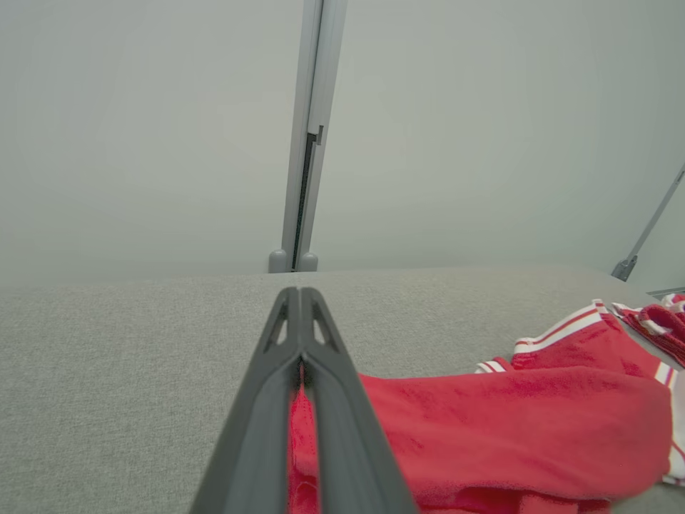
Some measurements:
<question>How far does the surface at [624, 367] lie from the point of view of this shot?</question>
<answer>29.2 cm.</answer>
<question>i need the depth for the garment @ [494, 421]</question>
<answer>22.7 cm.</answer>
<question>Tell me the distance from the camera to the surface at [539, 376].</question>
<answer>25.1 cm.</answer>
